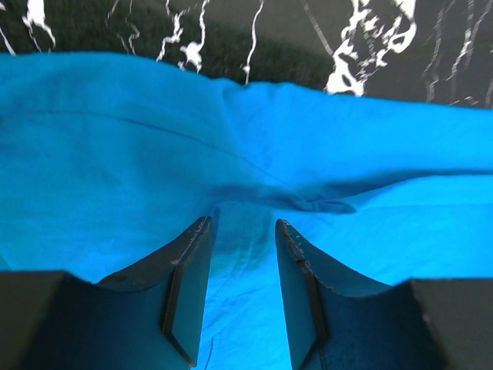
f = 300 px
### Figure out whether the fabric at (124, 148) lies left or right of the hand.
Left

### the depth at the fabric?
13.8 cm

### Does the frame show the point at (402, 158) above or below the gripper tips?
Above

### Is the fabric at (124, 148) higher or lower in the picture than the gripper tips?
Higher

